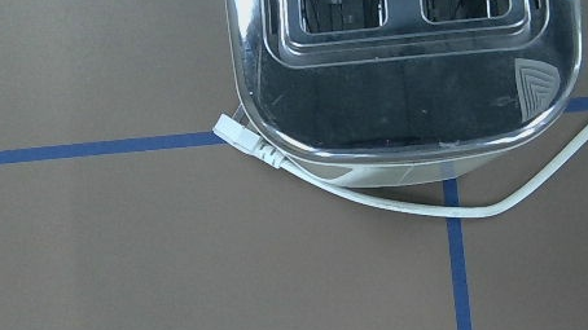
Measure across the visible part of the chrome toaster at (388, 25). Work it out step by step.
Actual size ≈ 14.9 cm
Opposite edges: (228, 25), (580, 25)
Apparent size = 580 - 228 = 352 px
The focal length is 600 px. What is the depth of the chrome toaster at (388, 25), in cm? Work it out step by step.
Distance from the camera = focal length × actual size / apparent size = 600 × 14.9 / 352 = 25.4 cm
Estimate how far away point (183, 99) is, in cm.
44.7
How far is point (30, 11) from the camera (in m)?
0.462
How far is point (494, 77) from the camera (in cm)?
25.0
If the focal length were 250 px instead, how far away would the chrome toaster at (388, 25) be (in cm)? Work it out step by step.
Distance from the camera = focal length × actual size / apparent size = 250 × 14.9 / 352 = 10.6 cm
